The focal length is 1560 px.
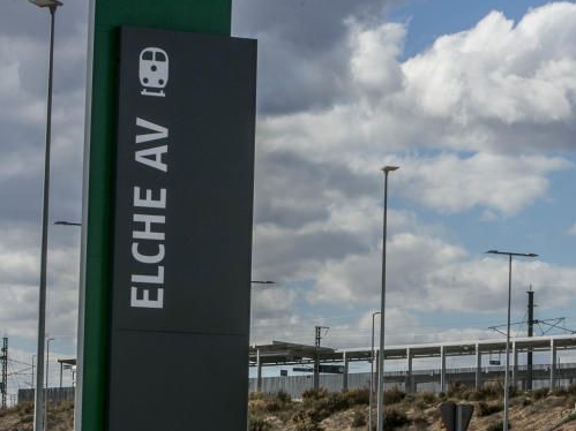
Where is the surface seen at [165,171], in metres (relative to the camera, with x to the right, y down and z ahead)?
(-1.60, -0.58, 20.53)

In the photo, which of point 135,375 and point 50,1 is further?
point 50,1

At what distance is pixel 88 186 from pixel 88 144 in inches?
22.7

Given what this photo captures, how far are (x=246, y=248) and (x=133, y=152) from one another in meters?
1.95

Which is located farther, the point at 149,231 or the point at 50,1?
the point at 50,1

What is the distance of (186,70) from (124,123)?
1.12 m

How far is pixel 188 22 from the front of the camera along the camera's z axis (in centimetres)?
2112

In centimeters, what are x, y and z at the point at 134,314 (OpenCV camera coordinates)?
(-197, 127, 2013)

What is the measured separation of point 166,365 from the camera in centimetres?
2019

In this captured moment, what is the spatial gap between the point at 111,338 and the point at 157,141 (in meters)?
2.66

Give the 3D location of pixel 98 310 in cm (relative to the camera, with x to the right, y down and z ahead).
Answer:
(-245, 124, 2032)

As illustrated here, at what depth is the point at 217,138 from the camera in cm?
2074

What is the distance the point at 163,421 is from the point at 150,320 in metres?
1.31

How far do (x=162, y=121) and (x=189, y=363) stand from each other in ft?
10.5

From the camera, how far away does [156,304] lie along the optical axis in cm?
2024

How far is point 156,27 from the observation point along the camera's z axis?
21.0 m

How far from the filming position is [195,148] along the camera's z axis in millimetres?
20690

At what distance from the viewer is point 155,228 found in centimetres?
2034

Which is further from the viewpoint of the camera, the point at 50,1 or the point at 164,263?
the point at 50,1

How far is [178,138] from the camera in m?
20.6

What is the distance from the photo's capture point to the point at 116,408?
785 inches
